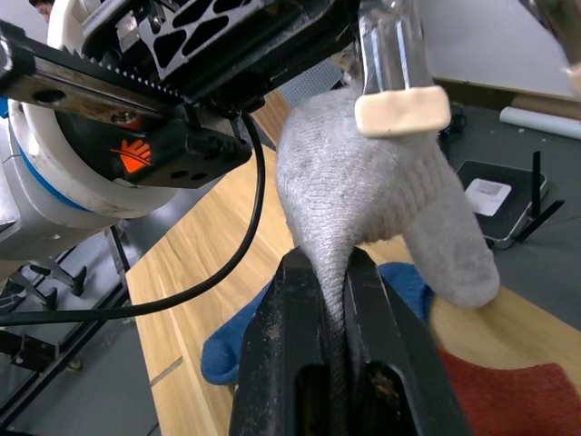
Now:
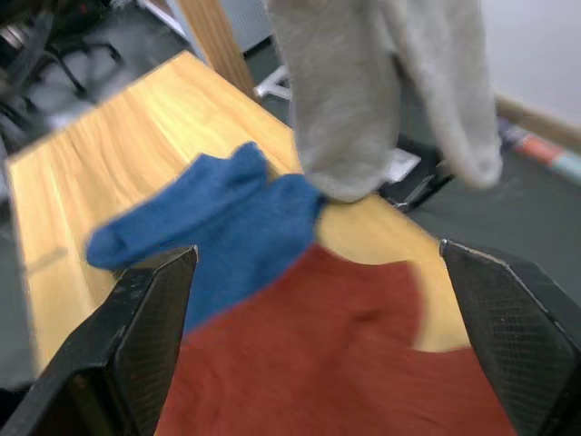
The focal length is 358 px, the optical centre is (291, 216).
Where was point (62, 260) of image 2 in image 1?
[179, 369]
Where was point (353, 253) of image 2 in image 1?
[479, 356]
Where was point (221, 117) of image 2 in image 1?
hidden
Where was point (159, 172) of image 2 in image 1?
[254, 271]
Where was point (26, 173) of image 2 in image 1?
[139, 280]
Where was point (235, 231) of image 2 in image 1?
hidden
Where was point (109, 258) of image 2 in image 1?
[222, 372]
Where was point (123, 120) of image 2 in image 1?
[214, 219]
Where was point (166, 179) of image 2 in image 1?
[262, 278]
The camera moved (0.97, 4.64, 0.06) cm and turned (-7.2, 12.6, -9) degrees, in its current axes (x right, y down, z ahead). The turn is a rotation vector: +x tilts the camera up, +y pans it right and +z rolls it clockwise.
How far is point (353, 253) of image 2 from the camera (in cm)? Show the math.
In image 1: (479, 356)
Lens distortion: small
Corrected for the turn = (479, 356) rotated by (7.2, -12.6, 9) degrees = (365, 316)
Shift in y = 316 - 253 = 63 px
Pixels from centre = 316 - 216 = 100 px
Depth = (focal length · move down - pixels from centre · move ahead) / shift = (358 · 4.64 - 100 · 0.06) / 63 = (1661.12 - 6) / 63 = 1655.12 / 63 = 26.3 cm
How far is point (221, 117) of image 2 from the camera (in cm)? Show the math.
In image 1: hidden, so can't triangulate
Depth ≈ 42.2 cm
